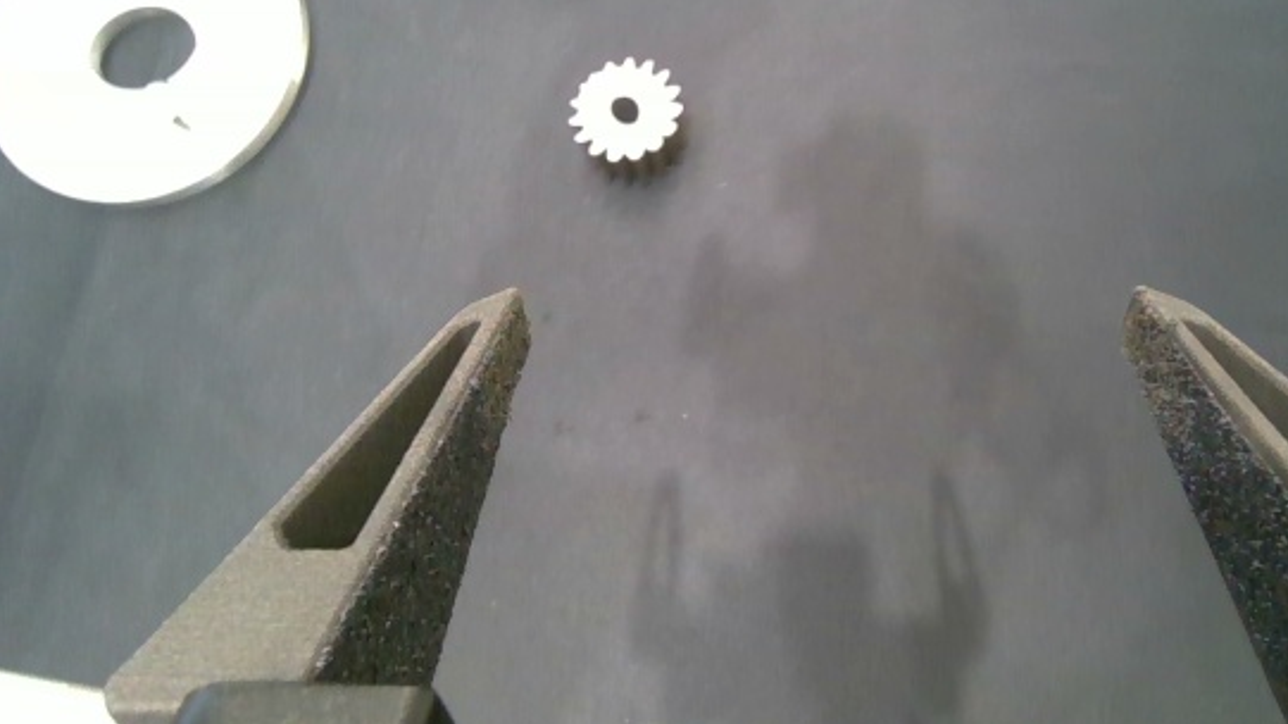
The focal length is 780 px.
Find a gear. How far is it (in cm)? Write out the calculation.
Pixel: (629, 108)
Endpoints: (622, 174), (629, 58)
Apparent size = sqrt((629 - 622)**2 + (174 - 58)**2) = 116 px
Physical size ~ 4.7 cm
Distance = focal length * physical size / apparent size = 780 * 4.7 / 116 = 31.6 cm
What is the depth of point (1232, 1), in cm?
33.4
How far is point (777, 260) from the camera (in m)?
0.316
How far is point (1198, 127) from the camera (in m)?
0.323
